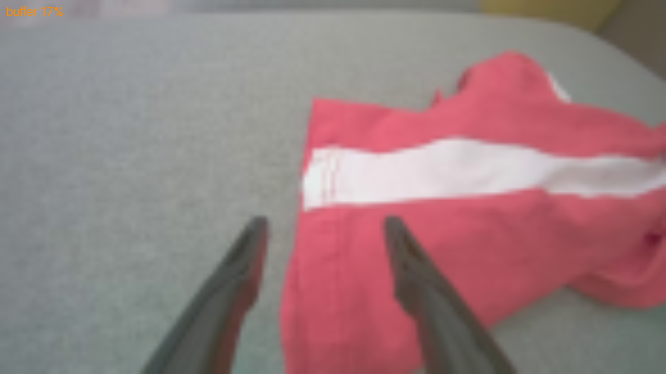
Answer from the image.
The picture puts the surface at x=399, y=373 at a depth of 111 mm.
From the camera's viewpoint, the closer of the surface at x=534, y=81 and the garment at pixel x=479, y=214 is the garment at pixel x=479, y=214.
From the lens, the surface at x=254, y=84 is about 202 mm away.
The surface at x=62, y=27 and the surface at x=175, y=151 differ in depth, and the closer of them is the surface at x=175, y=151.
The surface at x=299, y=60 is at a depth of 230 mm.
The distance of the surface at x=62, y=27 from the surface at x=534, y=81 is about 350 mm.
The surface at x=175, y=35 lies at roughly 234 mm from the camera.
